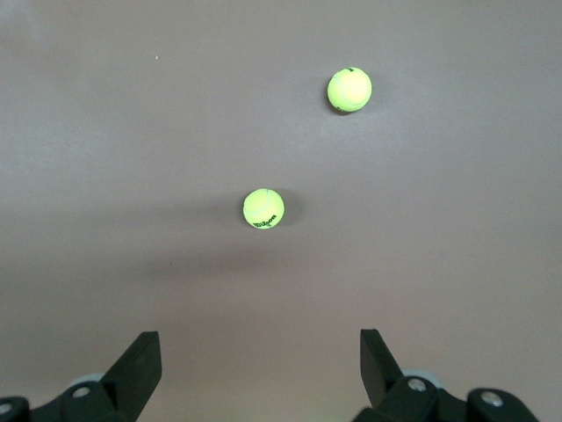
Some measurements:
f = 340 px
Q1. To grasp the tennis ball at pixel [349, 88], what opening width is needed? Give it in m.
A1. 0.067m wide.

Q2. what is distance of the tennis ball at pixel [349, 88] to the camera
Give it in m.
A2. Looks like 0.516m.

